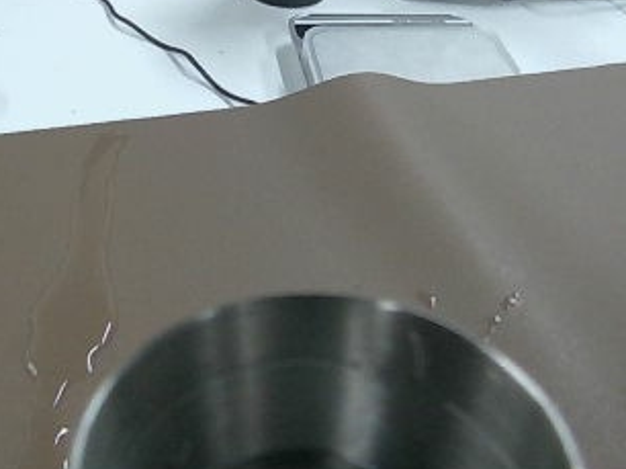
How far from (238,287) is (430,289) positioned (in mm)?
74

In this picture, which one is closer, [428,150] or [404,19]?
[428,150]

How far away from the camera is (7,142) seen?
0.43 meters

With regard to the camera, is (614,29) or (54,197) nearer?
(54,197)

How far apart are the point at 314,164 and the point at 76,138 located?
0.363 ft

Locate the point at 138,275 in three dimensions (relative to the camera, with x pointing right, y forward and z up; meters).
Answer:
(-0.068, 0.368, -0.016)

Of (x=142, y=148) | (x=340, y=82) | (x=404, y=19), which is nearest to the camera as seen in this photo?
(x=142, y=148)

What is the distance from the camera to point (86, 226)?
1.270ft

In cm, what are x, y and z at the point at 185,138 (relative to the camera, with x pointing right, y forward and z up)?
(-6.0, 44.1, 4.5)

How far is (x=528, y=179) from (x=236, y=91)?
0.955 feet

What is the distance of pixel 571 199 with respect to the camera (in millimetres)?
432

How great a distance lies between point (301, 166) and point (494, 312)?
0.363ft

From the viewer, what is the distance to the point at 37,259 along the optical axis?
369mm

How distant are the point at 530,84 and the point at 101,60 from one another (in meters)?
0.33

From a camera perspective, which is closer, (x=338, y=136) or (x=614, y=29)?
(x=338, y=136)

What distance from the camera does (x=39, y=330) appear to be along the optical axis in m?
0.34

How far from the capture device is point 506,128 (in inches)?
18.60

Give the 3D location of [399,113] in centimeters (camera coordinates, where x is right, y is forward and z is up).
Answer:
(4.2, 46.3, 5.8)

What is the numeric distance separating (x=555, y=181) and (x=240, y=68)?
0.32m

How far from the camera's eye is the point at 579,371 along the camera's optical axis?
35.4 cm

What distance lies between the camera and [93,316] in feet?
1.15

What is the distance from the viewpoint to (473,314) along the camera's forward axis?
1.211ft

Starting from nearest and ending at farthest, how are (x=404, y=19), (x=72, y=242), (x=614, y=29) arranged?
(x=72, y=242), (x=404, y=19), (x=614, y=29)
